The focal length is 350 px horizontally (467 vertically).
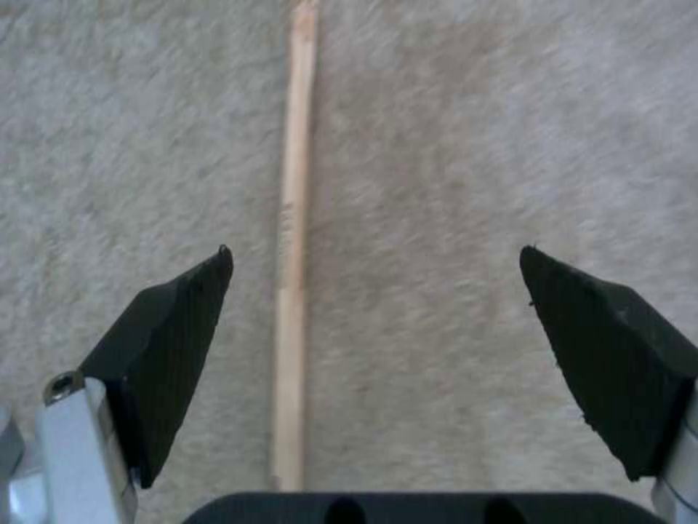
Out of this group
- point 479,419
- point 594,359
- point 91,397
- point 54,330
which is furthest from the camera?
point 479,419

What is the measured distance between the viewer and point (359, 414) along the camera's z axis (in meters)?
0.209

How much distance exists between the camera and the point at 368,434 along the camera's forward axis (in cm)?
20.8

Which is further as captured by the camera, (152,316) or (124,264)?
(124,264)

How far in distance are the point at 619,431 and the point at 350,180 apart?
6.78 inches

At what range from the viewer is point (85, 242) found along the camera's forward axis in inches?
7.62

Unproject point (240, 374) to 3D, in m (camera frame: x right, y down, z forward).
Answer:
(-0.064, 0.049, 0.201)

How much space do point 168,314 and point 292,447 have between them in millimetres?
134

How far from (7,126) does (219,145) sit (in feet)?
0.349

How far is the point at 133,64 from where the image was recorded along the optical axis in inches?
8.00

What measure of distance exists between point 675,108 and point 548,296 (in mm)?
247

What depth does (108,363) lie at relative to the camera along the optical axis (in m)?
0.071

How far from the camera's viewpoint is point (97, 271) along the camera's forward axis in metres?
0.193

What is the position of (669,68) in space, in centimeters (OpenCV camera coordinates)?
(23.2, -10.6, 25.6)

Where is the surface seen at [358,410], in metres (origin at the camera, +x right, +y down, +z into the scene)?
(0.004, 0.066, 0.210)

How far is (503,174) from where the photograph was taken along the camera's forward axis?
23.7 centimetres

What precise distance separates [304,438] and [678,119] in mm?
311

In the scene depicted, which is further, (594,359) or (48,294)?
(48,294)

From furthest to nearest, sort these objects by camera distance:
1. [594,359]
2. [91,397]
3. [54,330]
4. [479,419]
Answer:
[479,419] > [54,330] > [594,359] > [91,397]

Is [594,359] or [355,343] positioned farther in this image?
[355,343]

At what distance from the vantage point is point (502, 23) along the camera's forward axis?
246mm

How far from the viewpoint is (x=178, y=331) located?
0.089 m

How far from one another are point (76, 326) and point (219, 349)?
0.073 meters
